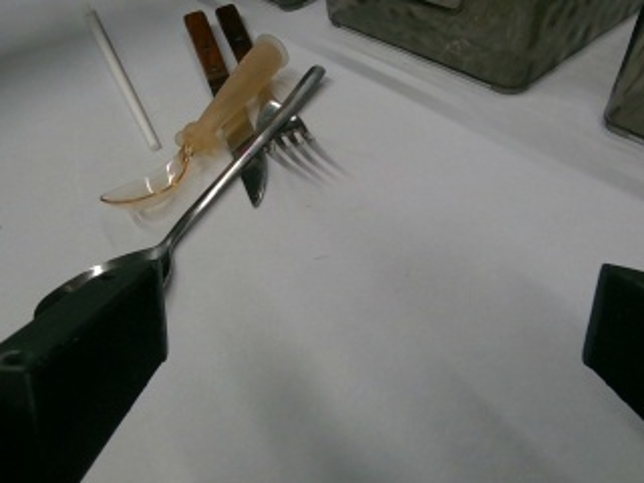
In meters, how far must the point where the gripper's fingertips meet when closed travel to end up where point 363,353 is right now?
0.039

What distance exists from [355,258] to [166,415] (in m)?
0.082

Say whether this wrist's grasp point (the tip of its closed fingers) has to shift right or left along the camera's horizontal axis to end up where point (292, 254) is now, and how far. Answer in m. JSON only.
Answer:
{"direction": "left", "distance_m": 0.022}

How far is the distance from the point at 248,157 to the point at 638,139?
16.9 centimetres

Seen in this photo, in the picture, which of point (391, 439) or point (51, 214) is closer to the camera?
point (391, 439)

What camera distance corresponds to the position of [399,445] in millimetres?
119

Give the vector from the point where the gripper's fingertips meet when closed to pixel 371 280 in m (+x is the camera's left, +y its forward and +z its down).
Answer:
(-0.007, 0.043, 0.007)

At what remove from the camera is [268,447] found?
12.4 centimetres

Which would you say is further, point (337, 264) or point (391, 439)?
point (337, 264)

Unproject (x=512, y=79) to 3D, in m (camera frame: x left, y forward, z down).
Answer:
(-0.091, 0.206, -0.077)

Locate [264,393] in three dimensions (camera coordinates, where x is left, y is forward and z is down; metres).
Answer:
(0.018, 0.135, 0.047)

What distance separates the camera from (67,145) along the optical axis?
24.9 cm

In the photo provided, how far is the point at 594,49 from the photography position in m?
0.224

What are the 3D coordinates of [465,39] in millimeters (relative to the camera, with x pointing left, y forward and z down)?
(-71, 213, -99)

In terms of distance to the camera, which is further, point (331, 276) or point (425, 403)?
point (331, 276)

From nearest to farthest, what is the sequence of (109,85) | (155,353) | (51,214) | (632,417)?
(155,353) < (632,417) < (51,214) < (109,85)

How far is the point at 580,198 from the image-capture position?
0.163 metres

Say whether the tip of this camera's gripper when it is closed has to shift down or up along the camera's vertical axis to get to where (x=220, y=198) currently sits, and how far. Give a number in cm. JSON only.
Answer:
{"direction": "up", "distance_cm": 2.6}

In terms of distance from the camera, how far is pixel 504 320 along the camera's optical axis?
5.39 inches

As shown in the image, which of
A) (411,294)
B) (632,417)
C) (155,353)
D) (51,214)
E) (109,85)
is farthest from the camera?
(109,85)

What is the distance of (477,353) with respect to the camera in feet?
0.432

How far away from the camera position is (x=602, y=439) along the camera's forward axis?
11.1 centimetres

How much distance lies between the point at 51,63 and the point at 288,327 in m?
0.308

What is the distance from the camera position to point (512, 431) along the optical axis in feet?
0.381

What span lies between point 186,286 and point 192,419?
0.052 m

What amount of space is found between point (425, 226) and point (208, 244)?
87 millimetres

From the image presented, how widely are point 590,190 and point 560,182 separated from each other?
1.1cm
